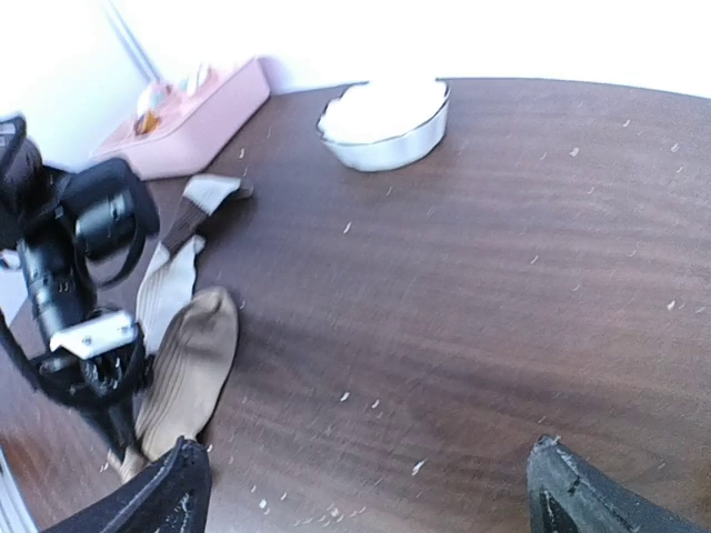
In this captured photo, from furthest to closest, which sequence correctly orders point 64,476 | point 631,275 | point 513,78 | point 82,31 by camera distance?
1. point 82,31
2. point 513,78
3. point 64,476
4. point 631,275

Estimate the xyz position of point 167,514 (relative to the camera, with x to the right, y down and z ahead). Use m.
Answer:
(-0.049, 0.063, 0.072)

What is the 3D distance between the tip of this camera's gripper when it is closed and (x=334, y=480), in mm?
133

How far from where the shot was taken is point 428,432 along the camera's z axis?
203 millimetres

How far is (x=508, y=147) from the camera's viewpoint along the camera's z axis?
335mm

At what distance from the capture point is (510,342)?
8.71 inches

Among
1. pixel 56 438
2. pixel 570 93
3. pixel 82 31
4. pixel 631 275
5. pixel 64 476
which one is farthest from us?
pixel 82 31

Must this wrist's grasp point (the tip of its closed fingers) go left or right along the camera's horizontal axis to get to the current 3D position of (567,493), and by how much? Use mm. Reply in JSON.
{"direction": "right", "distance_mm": 48}

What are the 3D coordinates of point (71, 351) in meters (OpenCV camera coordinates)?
(-0.195, 0.059, 0.197)

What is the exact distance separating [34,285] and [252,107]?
1.465 feet

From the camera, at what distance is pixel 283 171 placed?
422 mm

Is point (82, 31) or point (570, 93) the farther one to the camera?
point (82, 31)

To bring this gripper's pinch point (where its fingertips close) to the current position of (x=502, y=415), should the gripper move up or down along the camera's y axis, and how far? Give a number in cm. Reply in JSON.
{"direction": "down", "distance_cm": 3.3}

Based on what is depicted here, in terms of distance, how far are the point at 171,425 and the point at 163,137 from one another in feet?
1.22

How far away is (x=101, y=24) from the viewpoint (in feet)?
1.85

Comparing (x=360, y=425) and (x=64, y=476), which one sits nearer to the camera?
(x=360, y=425)

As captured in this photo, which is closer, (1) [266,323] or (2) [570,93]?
(1) [266,323]

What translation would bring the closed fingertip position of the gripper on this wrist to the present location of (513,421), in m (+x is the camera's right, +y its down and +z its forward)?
(0.086, 0.035, 0.099)

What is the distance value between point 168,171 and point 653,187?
608 millimetres

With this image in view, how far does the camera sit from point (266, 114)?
1.807ft

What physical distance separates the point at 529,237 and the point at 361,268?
0.13m

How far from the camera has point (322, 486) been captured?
0.20 metres

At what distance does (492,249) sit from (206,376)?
244 millimetres

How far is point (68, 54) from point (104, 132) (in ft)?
0.65

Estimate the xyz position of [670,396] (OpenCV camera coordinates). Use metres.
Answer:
(0.184, 0.079, 0.161)

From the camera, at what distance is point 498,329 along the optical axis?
0.23 meters

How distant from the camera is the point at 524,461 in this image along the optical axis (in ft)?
0.57
